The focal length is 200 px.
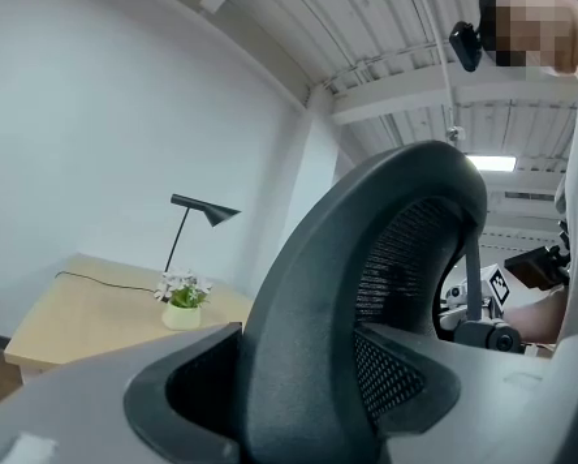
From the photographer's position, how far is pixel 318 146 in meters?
1.873

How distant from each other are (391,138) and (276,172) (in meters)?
1.828

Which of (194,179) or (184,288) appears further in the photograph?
(194,179)

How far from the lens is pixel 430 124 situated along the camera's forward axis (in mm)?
1913

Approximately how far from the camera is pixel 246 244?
167.2 cm

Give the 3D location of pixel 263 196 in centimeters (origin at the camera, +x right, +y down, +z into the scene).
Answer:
(-23.0, -32.5, 175.0)

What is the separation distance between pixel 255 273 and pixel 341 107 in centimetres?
191.9

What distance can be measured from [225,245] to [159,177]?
27.72 inches

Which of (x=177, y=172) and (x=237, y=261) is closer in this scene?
(x=177, y=172)

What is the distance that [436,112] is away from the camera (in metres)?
1.704

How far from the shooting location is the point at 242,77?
4.659 ft

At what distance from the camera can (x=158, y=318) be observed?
56.5cm

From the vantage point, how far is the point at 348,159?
2.611 meters

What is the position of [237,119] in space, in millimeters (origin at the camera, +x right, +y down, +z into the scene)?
(-424, -929, 1462)

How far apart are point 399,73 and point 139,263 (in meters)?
2.707

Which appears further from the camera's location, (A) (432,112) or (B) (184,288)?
(A) (432,112)

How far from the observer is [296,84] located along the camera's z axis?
1761 millimetres

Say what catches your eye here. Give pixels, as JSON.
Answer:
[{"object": "desk", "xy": [95, 314]}]
